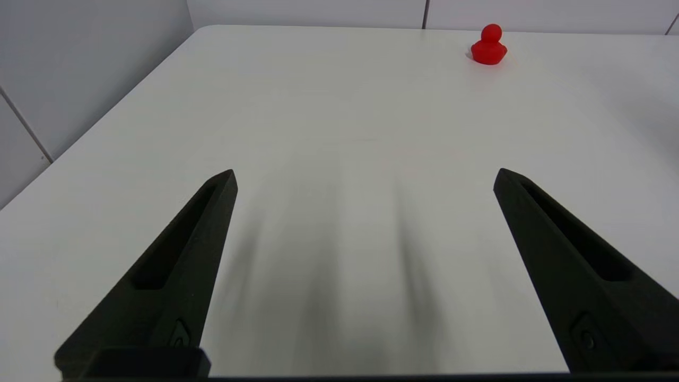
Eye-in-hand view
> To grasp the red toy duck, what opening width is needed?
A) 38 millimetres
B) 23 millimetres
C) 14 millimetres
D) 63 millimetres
A)
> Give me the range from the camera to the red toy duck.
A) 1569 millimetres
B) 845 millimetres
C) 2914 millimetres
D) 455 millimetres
D)
